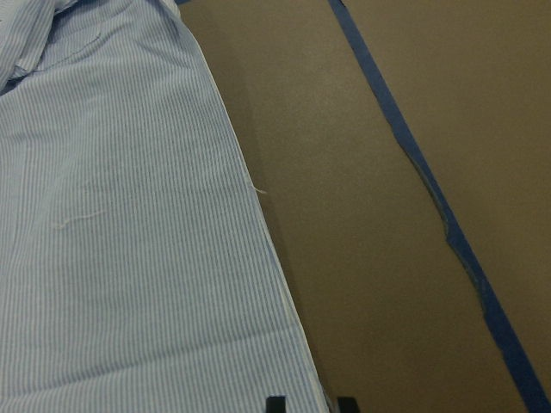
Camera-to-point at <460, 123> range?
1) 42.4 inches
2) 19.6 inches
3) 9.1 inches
3

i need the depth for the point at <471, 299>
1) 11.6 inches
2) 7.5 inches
2

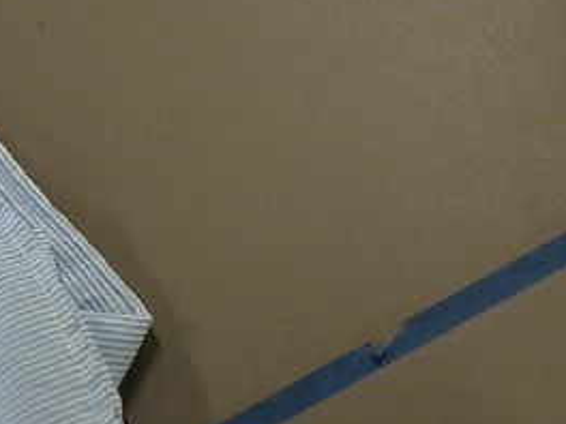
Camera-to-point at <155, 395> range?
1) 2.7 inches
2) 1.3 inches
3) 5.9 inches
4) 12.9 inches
4

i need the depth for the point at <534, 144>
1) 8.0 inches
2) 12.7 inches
2

